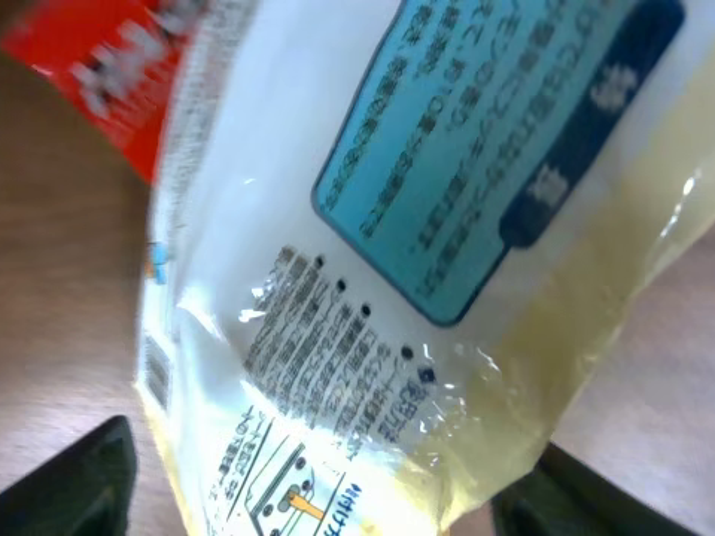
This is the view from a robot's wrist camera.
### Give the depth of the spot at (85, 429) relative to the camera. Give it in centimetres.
Its depth is about 21.6cm.

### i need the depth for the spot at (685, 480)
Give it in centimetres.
Its depth is about 19.0cm.

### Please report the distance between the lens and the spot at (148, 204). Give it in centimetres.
I'd say 18.5cm.

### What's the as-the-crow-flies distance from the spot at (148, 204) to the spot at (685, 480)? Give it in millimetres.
The distance is about 229mm.

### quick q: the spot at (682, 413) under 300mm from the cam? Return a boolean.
true

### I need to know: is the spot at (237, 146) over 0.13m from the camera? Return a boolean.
false

